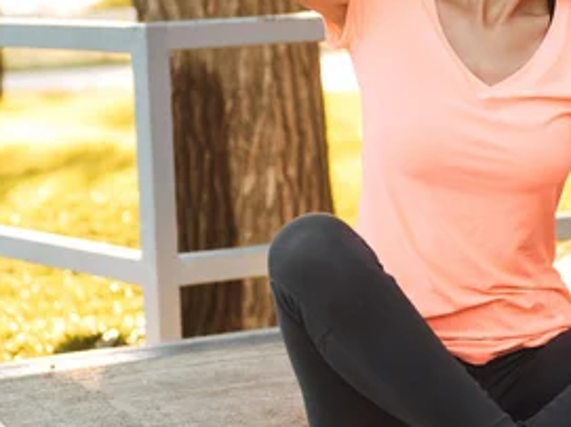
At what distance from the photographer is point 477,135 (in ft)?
8.65

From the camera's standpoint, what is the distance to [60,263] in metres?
4.08

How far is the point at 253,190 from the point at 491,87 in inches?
98.3

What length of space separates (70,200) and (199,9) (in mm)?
6121

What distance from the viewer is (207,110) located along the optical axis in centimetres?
504

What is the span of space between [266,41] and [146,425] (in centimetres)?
117

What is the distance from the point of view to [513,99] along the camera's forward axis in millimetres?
2662

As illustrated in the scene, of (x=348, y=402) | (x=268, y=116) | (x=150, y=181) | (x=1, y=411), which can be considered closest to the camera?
(x=348, y=402)

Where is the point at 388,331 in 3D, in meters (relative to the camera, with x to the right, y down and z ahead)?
(0.14, 0.16, 2.44)

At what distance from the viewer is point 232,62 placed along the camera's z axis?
5.05 m

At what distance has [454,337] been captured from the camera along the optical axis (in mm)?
2745

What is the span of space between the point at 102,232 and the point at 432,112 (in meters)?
7.20

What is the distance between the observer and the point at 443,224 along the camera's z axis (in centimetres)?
269

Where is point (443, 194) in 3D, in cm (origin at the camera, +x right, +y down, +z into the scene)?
(24, -3, 267)

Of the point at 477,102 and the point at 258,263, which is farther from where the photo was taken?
the point at 258,263

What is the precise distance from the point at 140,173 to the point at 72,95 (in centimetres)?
1769

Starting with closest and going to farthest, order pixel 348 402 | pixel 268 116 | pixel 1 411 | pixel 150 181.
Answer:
pixel 348 402, pixel 1 411, pixel 150 181, pixel 268 116

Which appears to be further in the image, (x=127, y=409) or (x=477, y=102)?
(x=127, y=409)

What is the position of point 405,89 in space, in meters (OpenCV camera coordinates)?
(0.18, -0.19, 2.67)

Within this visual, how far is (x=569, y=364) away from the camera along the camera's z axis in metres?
2.71

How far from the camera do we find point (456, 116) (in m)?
2.64

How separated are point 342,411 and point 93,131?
45.0ft

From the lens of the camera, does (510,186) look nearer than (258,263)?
Yes
